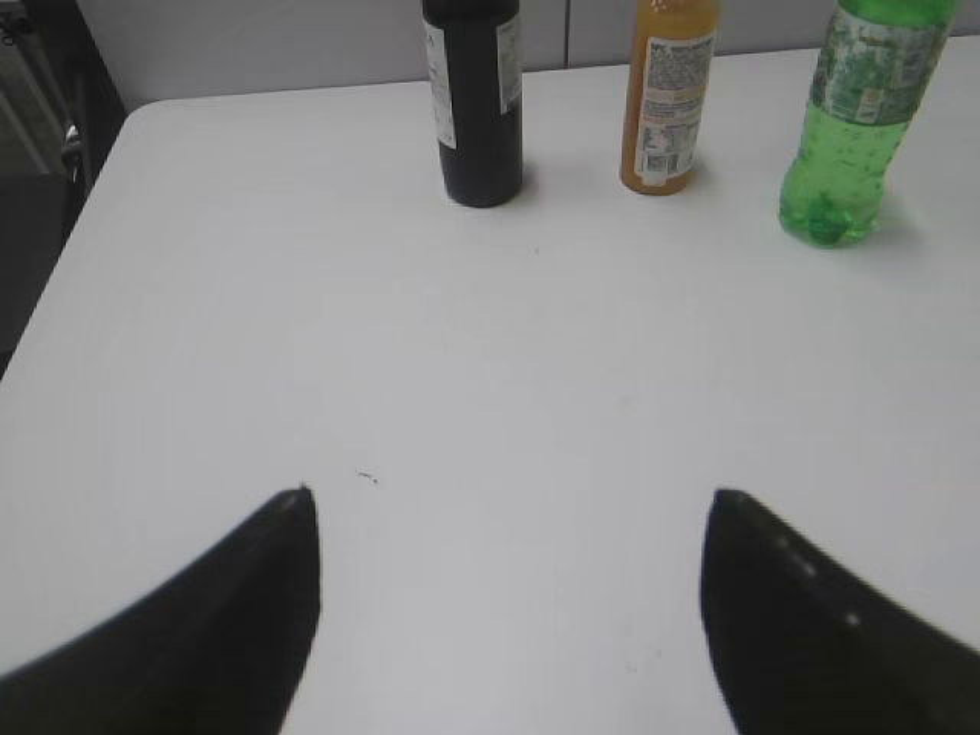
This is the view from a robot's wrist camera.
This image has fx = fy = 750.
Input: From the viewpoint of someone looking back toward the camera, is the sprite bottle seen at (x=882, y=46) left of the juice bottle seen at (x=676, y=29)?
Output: yes
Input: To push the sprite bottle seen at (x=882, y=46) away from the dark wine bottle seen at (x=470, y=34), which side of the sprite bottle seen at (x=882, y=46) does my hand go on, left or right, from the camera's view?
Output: left
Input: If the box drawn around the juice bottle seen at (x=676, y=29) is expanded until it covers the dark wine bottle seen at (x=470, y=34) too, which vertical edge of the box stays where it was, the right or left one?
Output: right
